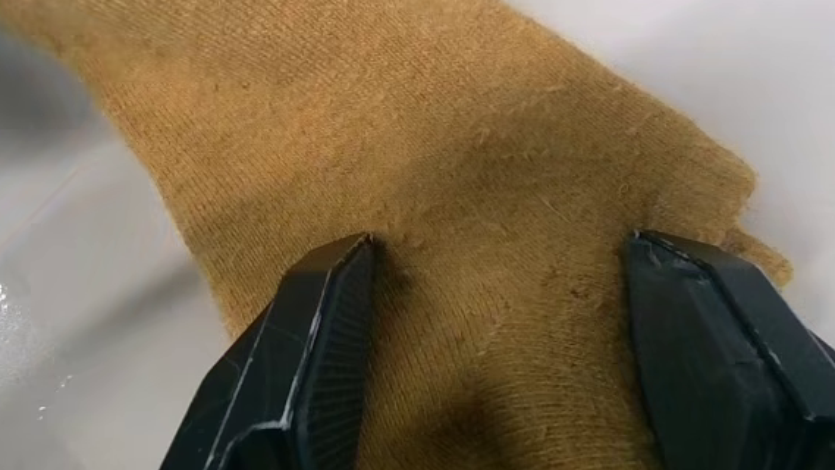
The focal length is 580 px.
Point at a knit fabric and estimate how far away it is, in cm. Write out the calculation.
Pixel: (308, 82)
Edges: (219, 300), (586, 56)
Span in the image = sqrt((586 - 219)^2 + (300 - 56)^2) = 441 px
Real span: about 7.7 cm
Depth = focal length * real span / span in the image = 580 * 7.7 / 441 = 10.1 cm
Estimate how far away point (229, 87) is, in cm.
10.2
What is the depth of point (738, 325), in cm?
6.6
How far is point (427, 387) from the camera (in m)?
0.09
